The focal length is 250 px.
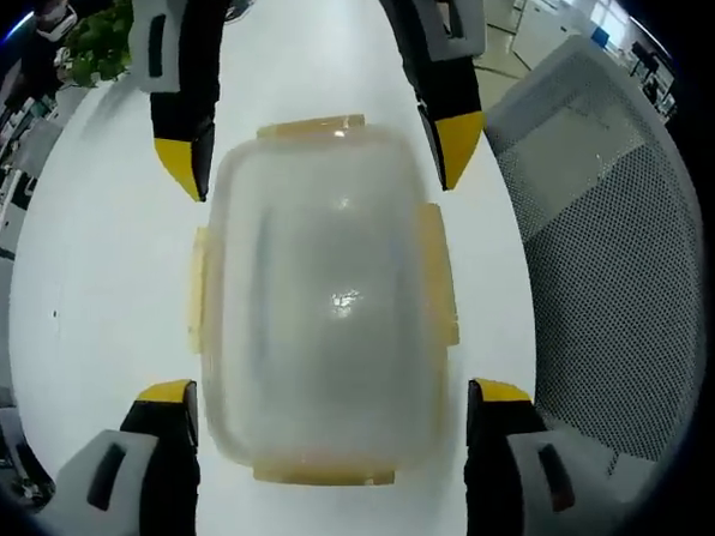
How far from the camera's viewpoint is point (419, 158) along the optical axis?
20.1 centimetres

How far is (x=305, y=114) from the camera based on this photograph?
0.216 metres

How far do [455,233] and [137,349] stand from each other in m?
0.297

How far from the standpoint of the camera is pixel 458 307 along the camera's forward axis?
170mm

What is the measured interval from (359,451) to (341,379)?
0.073 meters

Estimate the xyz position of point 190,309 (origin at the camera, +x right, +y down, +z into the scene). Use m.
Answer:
(-0.133, 0.034, 0.169)

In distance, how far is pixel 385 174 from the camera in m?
0.196

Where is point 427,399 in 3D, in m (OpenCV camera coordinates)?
(0.058, 0.107, 0.181)

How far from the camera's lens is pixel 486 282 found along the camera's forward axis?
174 millimetres

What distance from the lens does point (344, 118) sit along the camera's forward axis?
0.213 meters

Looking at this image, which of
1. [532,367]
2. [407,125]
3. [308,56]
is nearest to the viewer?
[532,367]

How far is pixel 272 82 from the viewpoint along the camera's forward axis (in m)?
0.235

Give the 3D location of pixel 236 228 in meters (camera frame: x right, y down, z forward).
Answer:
(-0.096, -0.032, 0.186)

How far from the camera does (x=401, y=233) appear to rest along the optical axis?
184 mm

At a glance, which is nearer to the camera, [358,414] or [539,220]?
[358,414]

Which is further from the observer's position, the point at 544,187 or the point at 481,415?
the point at 544,187

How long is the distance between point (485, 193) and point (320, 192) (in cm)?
13.9

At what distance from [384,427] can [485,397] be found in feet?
0.399

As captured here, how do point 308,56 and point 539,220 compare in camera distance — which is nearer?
point 539,220

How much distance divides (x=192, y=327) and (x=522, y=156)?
339mm

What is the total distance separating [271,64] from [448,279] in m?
0.345

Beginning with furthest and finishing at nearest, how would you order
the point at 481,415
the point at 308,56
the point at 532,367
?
the point at 308,56, the point at 532,367, the point at 481,415

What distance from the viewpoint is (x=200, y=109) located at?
73mm
